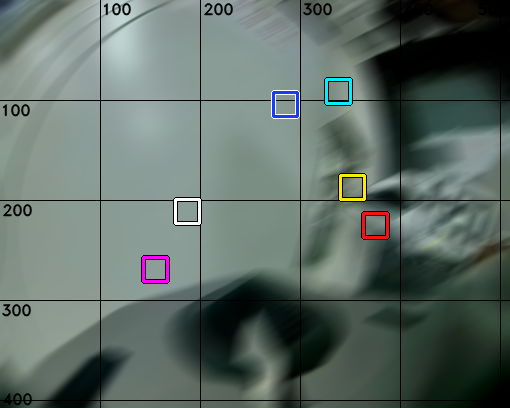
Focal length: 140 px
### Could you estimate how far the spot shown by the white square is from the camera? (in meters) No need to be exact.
approximately 0.13m

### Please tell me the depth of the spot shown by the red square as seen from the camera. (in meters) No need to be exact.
approximately 0.29m

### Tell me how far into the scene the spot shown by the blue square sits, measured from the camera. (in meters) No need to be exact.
approximately 0.20m

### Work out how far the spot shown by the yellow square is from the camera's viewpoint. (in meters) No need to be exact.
approximately 0.28m

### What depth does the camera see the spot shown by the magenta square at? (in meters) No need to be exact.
approximately 0.12m

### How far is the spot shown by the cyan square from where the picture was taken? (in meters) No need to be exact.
approximately 0.31m

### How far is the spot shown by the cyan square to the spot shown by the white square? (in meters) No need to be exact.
approximately 0.51m

